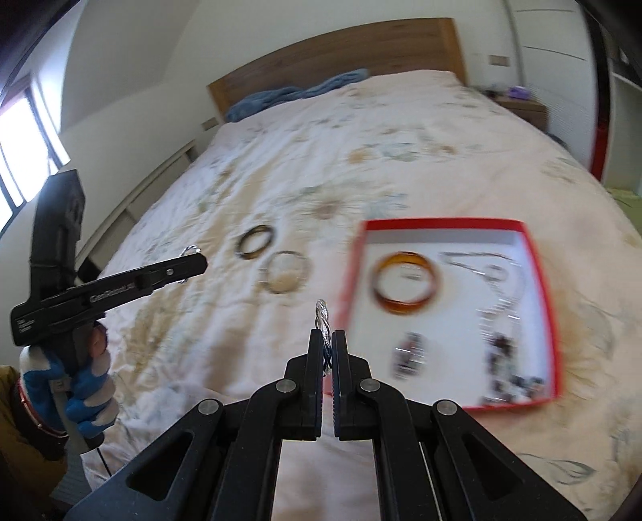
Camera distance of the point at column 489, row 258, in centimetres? The estimated depth of the point at column 489, row 258 from the camera is 25 centimeters.
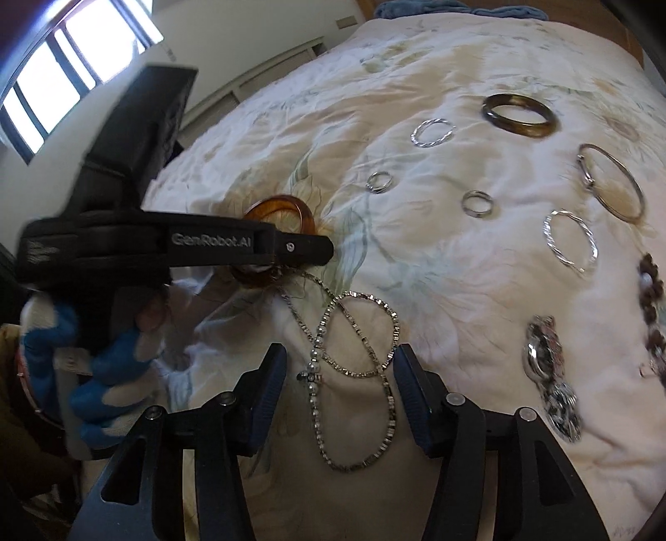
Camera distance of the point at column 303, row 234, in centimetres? The estimated depth of the point at column 303, row 234 from the camera is 14 centimeters.
